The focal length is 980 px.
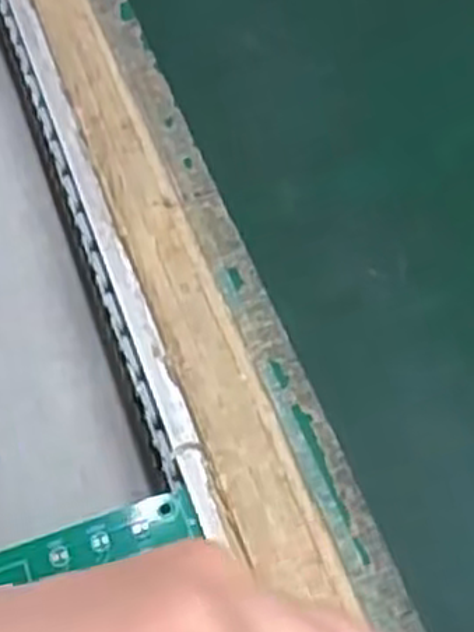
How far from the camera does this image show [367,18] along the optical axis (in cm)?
41.6

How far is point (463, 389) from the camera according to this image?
0.331m

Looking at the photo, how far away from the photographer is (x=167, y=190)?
0.359 m

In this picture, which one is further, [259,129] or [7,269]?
[7,269]

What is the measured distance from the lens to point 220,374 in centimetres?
32.2

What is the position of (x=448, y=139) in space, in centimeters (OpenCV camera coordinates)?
(8.1, -6.8, 38.2)

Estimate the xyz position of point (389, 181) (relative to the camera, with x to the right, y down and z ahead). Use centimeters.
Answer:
(5.7, -5.1, 37.0)

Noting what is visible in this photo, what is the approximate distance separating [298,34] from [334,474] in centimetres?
20.4

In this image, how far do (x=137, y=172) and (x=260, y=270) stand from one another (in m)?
0.062

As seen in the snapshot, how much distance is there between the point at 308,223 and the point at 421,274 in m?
0.044

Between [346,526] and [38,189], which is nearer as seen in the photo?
[346,526]

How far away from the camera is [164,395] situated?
12.83 inches

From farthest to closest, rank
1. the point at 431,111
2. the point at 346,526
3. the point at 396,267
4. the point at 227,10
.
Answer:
the point at 227,10
the point at 431,111
the point at 396,267
the point at 346,526

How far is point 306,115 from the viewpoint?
389mm

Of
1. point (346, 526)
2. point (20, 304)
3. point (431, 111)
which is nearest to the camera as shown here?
point (346, 526)

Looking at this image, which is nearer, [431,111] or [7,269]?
[431,111]

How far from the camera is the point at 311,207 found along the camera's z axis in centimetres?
36.2

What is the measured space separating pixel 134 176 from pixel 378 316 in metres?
0.105

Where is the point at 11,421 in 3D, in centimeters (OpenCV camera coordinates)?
(-10.4, 4.9, 45.4)

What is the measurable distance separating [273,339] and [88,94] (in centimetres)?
13.2

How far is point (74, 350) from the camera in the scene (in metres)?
0.467

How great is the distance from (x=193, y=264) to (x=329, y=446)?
0.082 m

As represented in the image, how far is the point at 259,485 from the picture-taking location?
302mm
